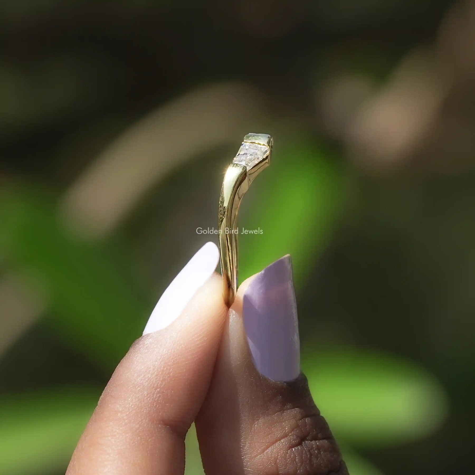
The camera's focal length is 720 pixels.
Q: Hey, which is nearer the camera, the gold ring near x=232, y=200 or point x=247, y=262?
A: The gold ring near x=232, y=200.
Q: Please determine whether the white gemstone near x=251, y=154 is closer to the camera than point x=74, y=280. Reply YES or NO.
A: YES
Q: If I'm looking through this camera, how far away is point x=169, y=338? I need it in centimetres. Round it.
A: I'd say 8 cm.
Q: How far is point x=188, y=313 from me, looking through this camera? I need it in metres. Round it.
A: It's 0.08 m away.
